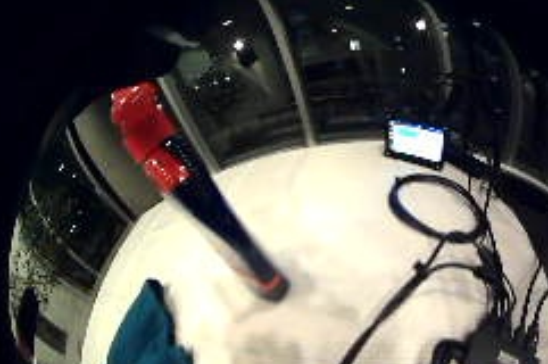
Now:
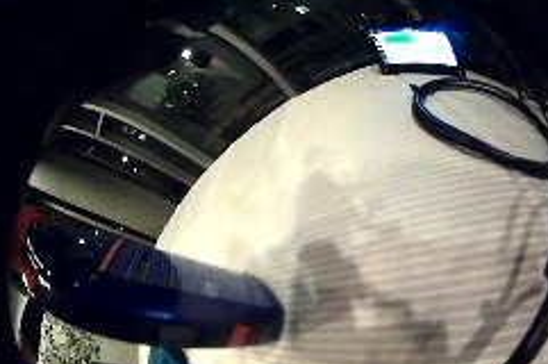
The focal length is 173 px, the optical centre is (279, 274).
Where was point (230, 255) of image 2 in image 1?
hidden
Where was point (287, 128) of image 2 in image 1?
[306, 173]
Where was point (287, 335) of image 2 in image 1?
[285, 296]
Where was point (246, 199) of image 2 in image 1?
[264, 211]
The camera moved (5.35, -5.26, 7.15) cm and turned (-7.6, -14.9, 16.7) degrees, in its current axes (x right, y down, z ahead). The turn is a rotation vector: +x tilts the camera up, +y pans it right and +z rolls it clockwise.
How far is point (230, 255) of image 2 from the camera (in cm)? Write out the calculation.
Match in image 1: hidden, so can't triangulate
Depth ≈ 19.3 cm
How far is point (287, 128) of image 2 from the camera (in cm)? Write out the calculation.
Match in image 1: (306, 173)
Lens distortion: too large to triangulate
Depth ≈ 21.0 cm
